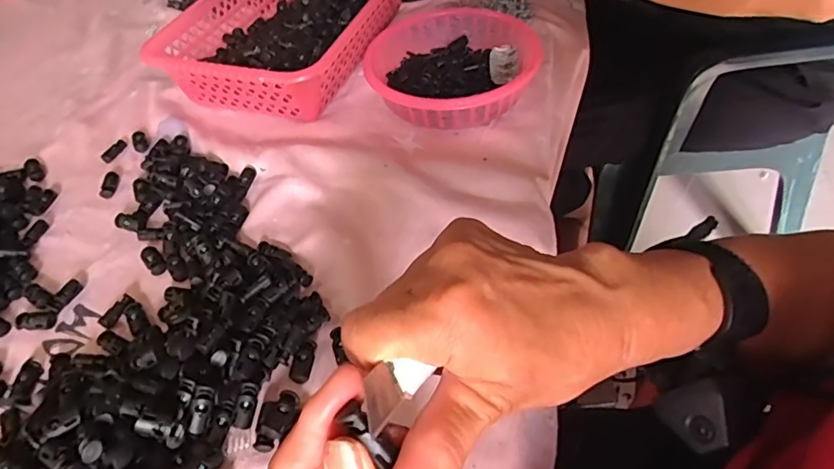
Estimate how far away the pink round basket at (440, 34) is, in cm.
55.6
